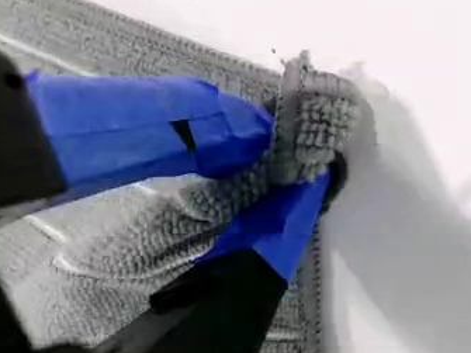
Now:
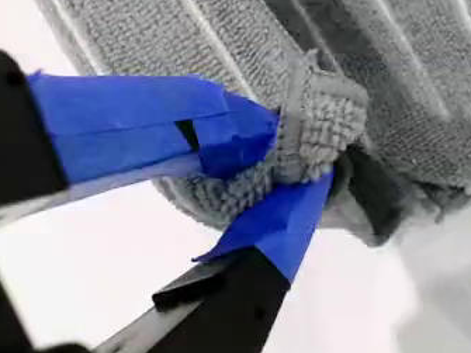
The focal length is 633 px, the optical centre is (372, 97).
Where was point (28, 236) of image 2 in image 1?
out of view
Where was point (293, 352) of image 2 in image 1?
out of view
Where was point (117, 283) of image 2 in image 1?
out of view
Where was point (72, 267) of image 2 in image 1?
out of view
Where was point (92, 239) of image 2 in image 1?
out of view
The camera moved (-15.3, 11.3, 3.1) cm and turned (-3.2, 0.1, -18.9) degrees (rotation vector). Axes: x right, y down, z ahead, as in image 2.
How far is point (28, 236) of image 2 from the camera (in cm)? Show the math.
In image 1: out of view, so can't triangulate
Estimated depth ≈ 30.3 cm
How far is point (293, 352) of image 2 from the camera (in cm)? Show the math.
In image 1: out of view, so can't triangulate
Estimated depth ≈ 23.1 cm
